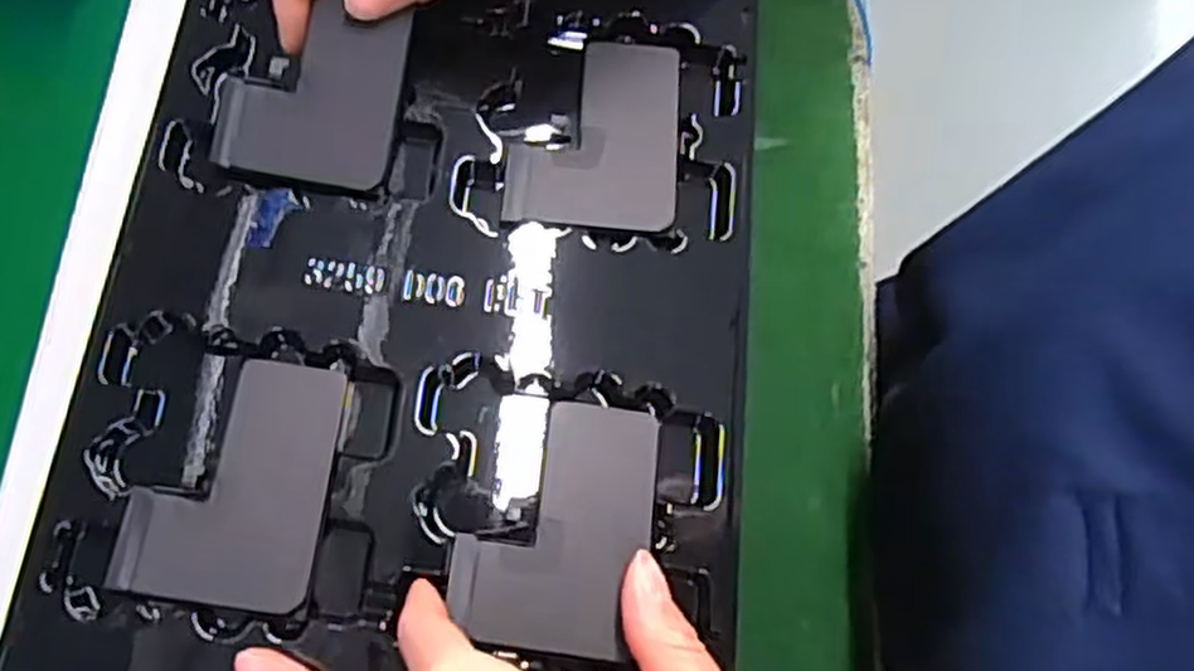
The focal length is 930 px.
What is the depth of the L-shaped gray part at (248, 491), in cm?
29.3
